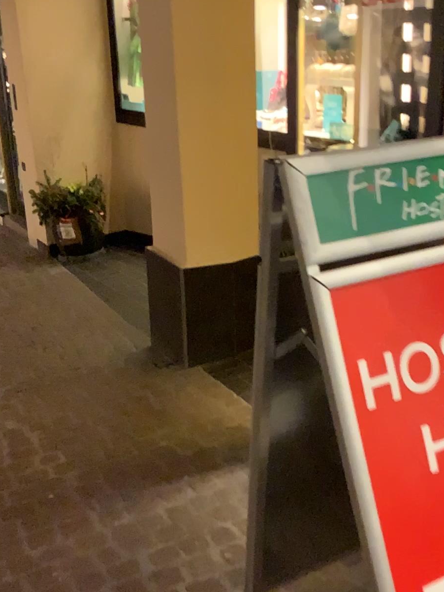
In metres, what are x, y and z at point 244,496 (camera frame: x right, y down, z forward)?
(0.07, 0.65, 2.51)

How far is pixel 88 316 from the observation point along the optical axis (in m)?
4.77

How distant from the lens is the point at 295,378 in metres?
2.59

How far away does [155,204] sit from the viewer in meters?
3.59

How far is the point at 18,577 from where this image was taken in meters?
2.23

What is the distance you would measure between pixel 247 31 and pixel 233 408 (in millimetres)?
1629

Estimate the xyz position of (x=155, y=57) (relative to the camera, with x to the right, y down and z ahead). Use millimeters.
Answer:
(-276, -997, 3372)

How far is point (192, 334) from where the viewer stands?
3.70 meters

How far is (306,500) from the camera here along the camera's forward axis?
7.33 feet

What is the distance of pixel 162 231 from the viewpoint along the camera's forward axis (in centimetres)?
358

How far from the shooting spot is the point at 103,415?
3.33m

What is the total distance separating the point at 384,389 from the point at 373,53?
1.17m

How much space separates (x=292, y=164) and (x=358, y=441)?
48 cm

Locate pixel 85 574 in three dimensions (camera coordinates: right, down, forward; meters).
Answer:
(-0.39, 0.80, 2.21)

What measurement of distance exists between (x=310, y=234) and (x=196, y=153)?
7.36 ft

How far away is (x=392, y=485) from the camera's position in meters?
1.33
